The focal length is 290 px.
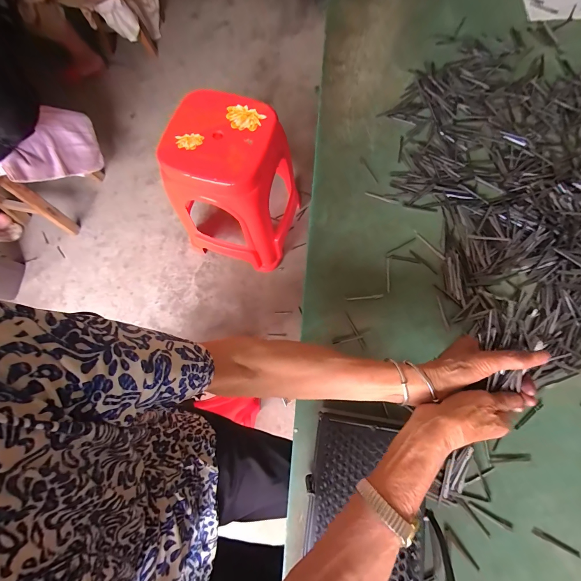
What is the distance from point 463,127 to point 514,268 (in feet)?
1.02

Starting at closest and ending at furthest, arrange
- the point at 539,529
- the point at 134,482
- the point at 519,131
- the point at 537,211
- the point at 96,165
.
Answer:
1. the point at 134,482
2. the point at 539,529
3. the point at 537,211
4. the point at 519,131
5. the point at 96,165

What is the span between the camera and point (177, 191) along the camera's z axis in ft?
2.76

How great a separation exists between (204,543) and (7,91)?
56.37 inches

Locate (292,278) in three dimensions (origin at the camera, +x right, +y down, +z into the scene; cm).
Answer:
(0.9, -4.5, 110.7)

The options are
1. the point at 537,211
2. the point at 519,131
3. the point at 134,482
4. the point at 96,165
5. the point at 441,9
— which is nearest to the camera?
the point at 134,482

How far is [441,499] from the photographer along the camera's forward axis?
42.0 cm

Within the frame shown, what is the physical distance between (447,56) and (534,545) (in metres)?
0.92

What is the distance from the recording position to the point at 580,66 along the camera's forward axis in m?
0.64

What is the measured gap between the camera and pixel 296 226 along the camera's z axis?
46.93 inches

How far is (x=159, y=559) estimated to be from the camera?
354 millimetres

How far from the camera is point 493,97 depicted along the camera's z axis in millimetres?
608

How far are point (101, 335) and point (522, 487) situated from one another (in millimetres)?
598

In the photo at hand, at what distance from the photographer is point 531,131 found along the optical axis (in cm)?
59.1

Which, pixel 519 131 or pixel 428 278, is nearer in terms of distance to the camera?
pixel 428 278

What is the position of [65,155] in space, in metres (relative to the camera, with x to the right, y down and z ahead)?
(-0.853, -0.512, 1.082)

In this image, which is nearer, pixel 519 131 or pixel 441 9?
pixel 519 131

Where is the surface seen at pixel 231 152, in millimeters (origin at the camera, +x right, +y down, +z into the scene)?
(-152, -352, 728)

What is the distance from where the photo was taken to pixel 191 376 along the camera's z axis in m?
0.26

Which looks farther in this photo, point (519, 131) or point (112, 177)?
point (112, 177)

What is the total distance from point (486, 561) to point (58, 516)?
21.44 inches

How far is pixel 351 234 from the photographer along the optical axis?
533mm

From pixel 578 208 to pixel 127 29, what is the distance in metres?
1.71
